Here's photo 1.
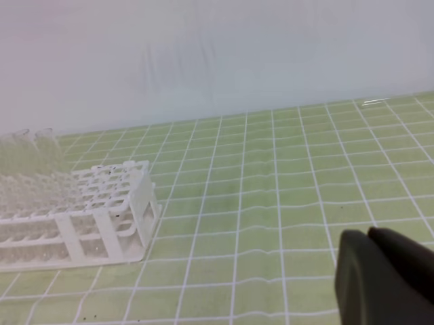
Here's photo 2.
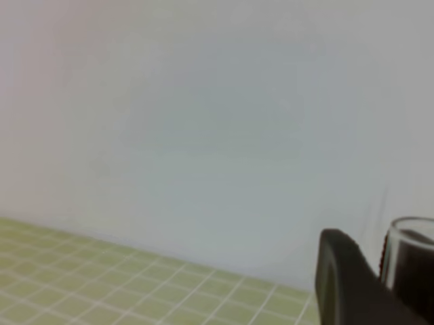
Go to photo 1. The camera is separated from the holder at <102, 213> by 39.5 centimeters.
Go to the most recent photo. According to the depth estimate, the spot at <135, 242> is 67.7 centimeters from the camera.
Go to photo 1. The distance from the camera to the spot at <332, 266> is 36.9 centimeters.
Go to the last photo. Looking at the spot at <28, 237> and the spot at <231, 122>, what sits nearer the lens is the spot at <231, 122>.
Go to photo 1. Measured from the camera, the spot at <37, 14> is 73.3 centimeters away.
